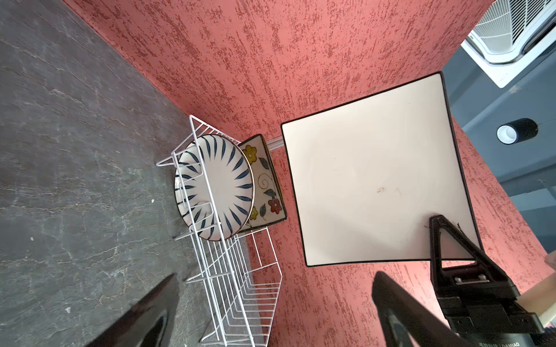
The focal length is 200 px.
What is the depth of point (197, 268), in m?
0.435
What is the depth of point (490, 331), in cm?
18.4
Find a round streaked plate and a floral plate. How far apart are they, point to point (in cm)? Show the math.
Round streaked plate: at (216, 186), depth ≈ 39.9 cm
Floral plate: at (268, 180), depth ≈ 49.0 cm
Difference in the image plane ≈ 10.2 cm
Depth difference = 49.0 - 39.9 = 9.1 cm
Straight-line distance = √(difference in the image plane² + depth difference²) = √(10.2² + 9.1²) = 13.7 cm
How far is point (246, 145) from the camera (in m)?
0.514
